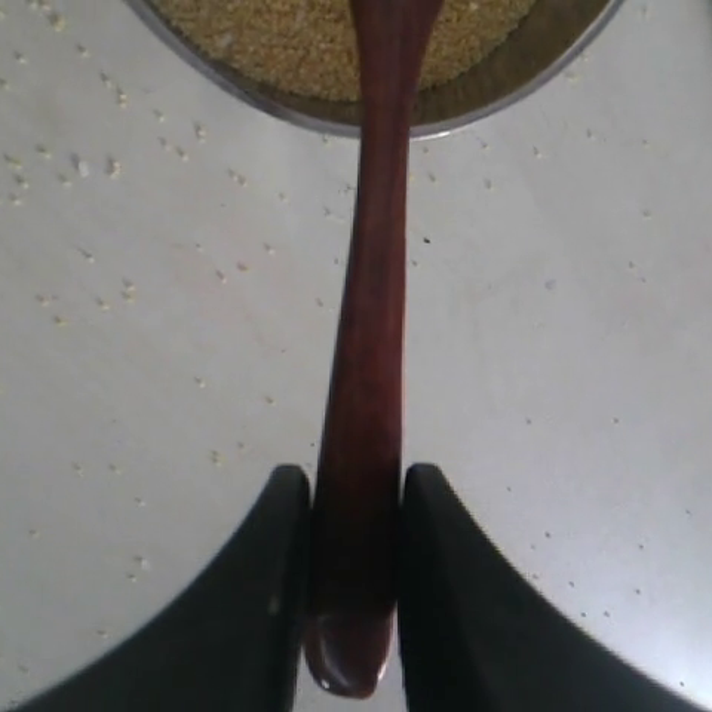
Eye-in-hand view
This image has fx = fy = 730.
wrist-cam end effector alignment to the millet at pixel column 289, row 36 (inches): left: 0.6 / up: 3.0
gripper advance to level with the millet at pixel column 289, row 36 (inches): 3.2
EE vertical move in image to aim at the wooden spoon at pixel column 370, row 297: up
the wooden spoon at pixel column 370, row 297 depth from viewpoint (inches): 4.4
